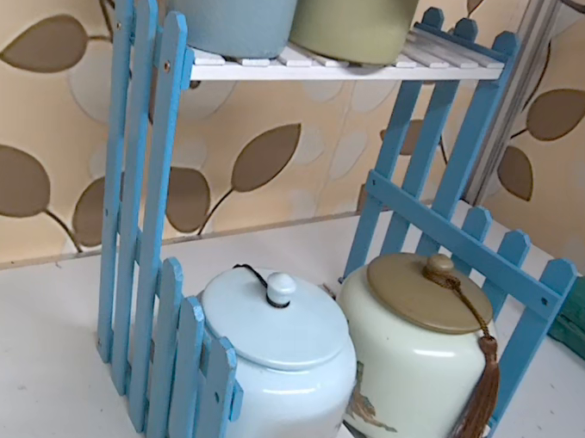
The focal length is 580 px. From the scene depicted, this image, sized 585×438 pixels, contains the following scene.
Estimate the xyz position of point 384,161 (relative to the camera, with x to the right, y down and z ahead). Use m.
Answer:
(0.084, -0.052, 0.593)

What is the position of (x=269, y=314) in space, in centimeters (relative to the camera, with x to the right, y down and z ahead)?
(-1.8, 5.8, 37.0)

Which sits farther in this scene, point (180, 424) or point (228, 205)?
point (228, 205)

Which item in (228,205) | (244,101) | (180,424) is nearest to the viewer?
(180,424)

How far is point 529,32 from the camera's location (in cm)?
95.2

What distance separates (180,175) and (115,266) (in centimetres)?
24.6

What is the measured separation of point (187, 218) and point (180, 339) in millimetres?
398

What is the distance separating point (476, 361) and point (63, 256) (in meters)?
0.438

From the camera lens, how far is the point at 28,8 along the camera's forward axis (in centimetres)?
49.7

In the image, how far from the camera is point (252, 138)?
72.9 centimetres

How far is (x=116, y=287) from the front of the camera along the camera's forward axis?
17.03 inches

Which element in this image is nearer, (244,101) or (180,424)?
(180,424)

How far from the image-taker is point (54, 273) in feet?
1.871

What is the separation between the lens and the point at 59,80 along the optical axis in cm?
54.3

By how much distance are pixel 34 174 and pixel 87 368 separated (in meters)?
0.213

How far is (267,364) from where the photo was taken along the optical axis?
1.126 feet

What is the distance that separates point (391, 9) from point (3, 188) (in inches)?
16.08

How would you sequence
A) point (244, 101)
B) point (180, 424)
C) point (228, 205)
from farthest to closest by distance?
point (228, 205) > point (244, 101) > point (180, 424)

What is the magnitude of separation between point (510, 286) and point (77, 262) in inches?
16.39

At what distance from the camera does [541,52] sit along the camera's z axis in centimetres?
96.3

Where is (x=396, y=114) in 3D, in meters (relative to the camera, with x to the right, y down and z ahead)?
(0.092, -0.092, 0.577)

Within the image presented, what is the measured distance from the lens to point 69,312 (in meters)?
0.526
